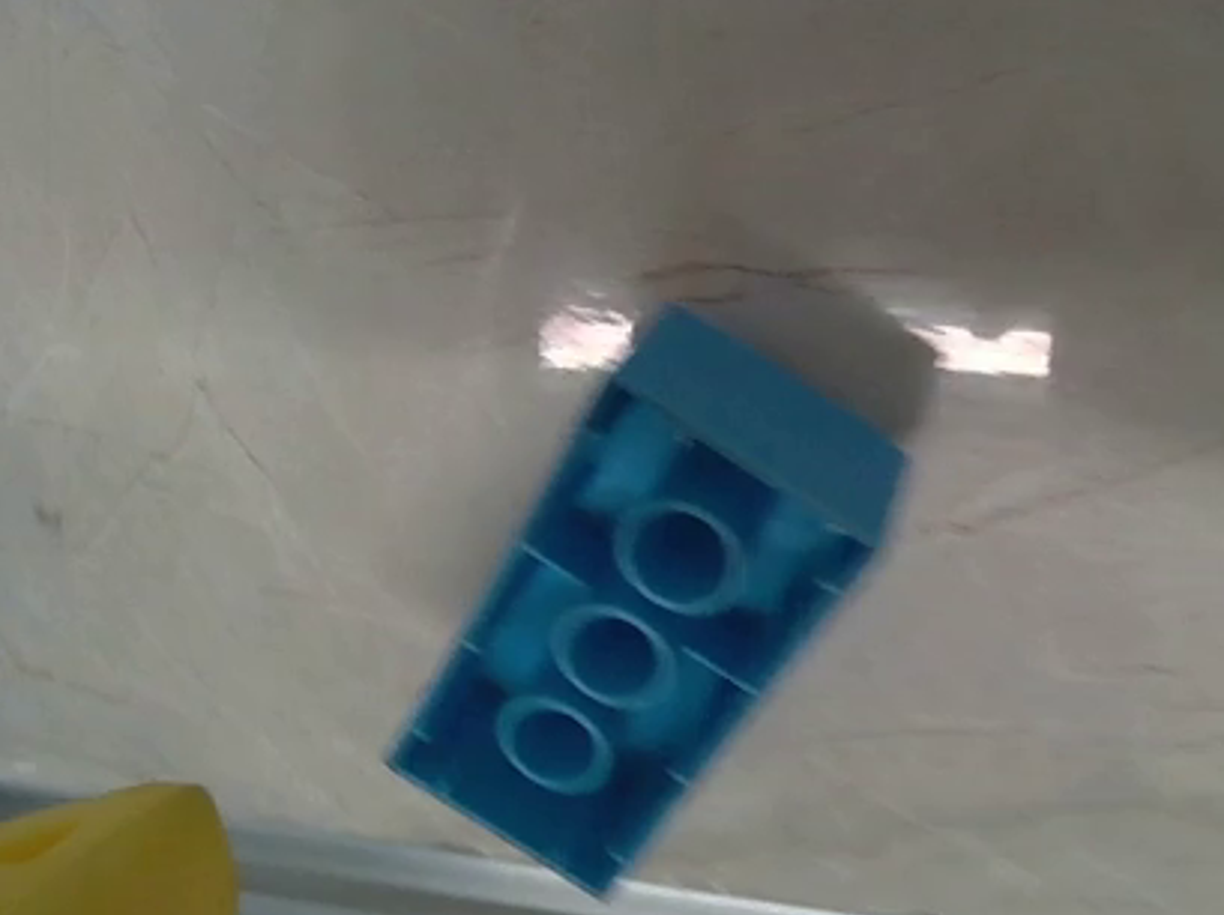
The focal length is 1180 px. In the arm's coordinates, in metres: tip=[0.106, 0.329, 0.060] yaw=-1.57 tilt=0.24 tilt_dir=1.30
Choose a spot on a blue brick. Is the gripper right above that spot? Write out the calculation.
Blue brick: at (713, 509)
Going straight down, the gripper lands at: (902, 539)
Gap right in the image ≈ -0.016 m
Gap up in the image ≈ 0.014 m
Image right, in the arm's axes = (cos(yaw), sin(yaw)) = (cos(-1.57), sin(-1.57)) = (0.001, -1.000)
Image up, in the arm's axes = (-sin(yaw), cos(yaw)) = (1.000, 0.001)
Move = gap right · image right + gap up · image up = -0.016 · (0.001, -1.000) + 0.014 · (1.000, 0.001) = (0.014, 0.016) m
New position = tip + move = (0.106, 0.329) + (0.014, 0.016) = (0.120, 0.345) m
Length of the move = √(0.014² + 0.016²) = 0.021 m
Lined up (within 0.02 m)? 0.021 ≥ 0.02, so no
